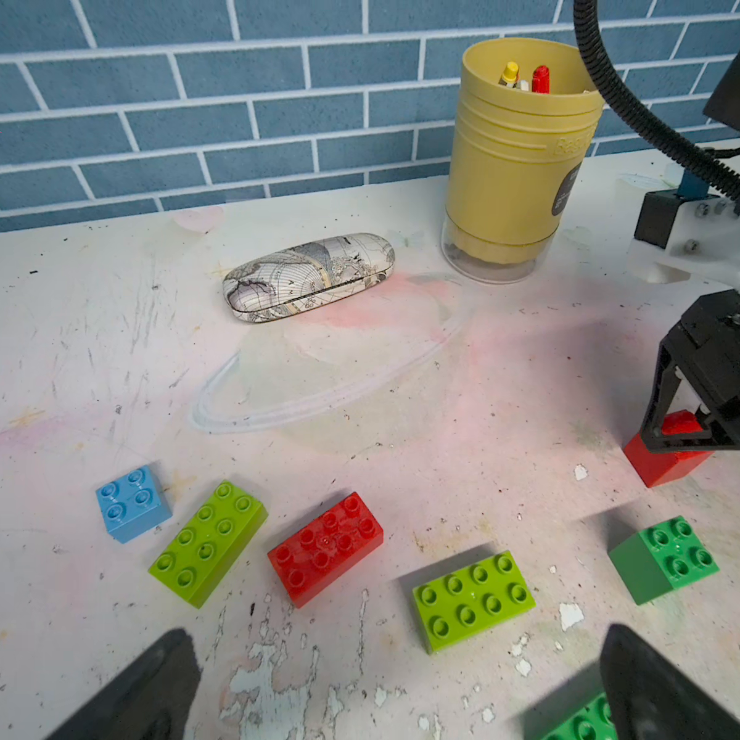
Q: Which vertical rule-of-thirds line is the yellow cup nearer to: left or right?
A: right
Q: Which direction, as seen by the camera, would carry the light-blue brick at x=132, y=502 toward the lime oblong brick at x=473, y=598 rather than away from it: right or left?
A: right
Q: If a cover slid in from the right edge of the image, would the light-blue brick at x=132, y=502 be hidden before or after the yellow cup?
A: after
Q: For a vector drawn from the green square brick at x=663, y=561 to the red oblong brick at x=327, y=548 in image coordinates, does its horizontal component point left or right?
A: left
